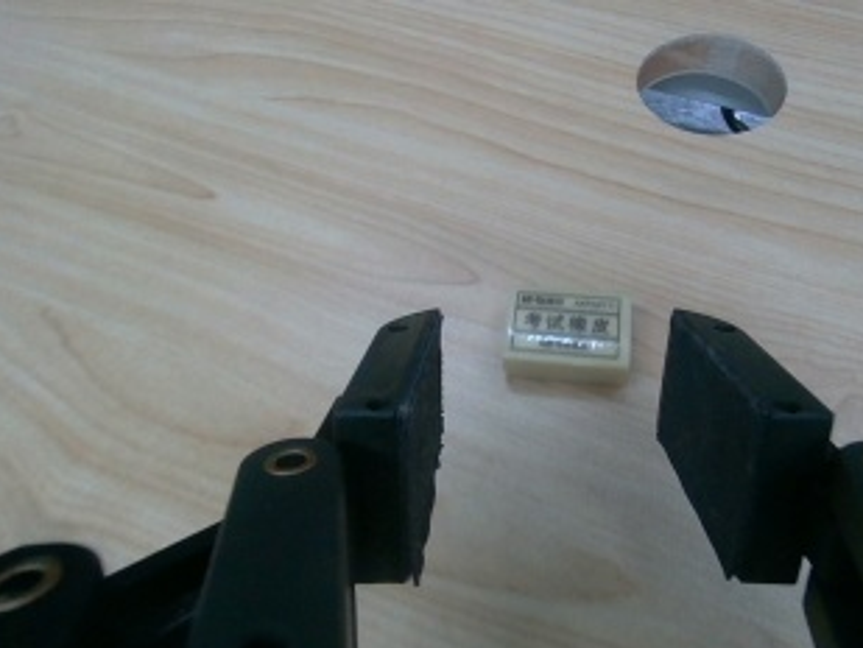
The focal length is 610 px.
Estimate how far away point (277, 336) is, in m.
0.177
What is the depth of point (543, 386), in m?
0.163
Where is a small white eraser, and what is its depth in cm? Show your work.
Pixel: (565, 328)
Endpoints: (510, 333), (630, 340)
Size in the image = √((630 − 510)² + (340 − 333)²) = 120 px
True size ≈ 3.0 cm
Distance from the camera = focal length × true size ÷ size in the image = 610 × 3.0 ÷ 120 = 15.2 cm
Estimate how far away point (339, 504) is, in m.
0.062
